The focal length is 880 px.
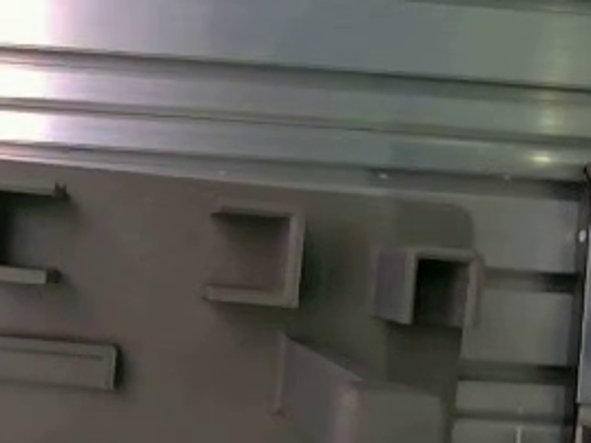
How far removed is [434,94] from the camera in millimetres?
387

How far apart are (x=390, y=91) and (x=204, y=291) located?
0.115m

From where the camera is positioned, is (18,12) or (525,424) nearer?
(18,12)

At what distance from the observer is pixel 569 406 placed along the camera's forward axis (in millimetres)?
395

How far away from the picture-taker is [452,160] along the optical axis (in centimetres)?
38.8

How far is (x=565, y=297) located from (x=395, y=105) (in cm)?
11.0

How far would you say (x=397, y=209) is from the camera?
1.239 ft

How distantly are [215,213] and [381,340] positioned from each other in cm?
8.9

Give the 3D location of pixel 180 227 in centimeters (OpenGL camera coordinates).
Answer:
(-4.7, -0.2, -35.8)

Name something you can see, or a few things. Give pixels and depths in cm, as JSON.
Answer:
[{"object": "grey holder plate", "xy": [180, 359], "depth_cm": 35.7}]

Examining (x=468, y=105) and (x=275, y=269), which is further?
(x=468, y=105)

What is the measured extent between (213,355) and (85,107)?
116 millimetres

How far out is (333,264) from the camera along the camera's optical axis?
1.218 feet

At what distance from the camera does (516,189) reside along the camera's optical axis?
0.392 metres

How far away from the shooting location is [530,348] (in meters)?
0.392

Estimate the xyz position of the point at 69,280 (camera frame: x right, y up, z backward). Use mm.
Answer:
(-92, -24, -350)

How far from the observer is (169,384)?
356 mm
